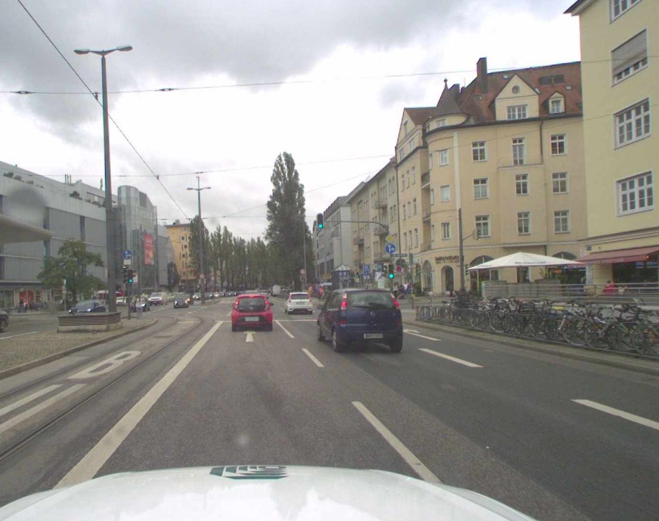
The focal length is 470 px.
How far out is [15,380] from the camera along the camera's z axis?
763cm

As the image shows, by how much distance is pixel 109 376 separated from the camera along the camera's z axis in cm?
791

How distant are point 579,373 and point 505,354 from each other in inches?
109

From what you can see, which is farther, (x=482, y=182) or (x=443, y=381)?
(x=482, y=182)

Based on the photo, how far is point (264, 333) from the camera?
1687 cm

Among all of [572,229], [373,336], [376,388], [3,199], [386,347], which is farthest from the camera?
[3,199]

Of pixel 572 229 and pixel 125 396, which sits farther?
pixel 572 229

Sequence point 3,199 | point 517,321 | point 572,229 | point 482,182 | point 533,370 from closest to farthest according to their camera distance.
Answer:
point 533,370
point 517,321
point 572,229
point 482,182
point 3,199

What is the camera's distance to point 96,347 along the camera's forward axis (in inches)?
485

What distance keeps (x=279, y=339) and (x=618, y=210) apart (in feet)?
75.4

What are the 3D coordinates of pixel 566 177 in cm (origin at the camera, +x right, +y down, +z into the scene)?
(2239, -783, 5181)

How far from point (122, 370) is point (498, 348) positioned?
9348 millimetres

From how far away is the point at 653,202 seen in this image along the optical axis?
27.7m

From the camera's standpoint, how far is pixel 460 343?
14207mm

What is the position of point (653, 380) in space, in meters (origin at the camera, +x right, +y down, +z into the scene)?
(5.17, 1.98, 8.72)

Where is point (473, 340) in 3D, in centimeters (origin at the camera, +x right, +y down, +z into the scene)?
(413, 242, 1502)

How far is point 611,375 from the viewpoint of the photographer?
9.08 metres

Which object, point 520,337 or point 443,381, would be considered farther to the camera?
point 520,337

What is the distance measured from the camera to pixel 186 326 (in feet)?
65.1

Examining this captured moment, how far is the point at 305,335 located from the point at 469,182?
1575 inches

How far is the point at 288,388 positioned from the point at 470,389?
109 inches

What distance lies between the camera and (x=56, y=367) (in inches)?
354

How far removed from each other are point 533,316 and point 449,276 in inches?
1742
